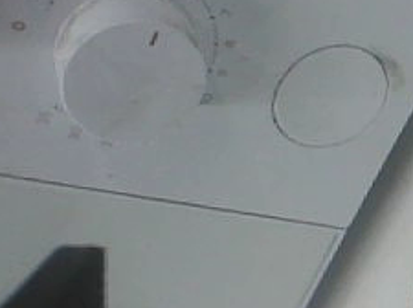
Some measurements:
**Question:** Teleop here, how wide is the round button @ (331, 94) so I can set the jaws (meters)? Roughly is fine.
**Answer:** 0.03 meters

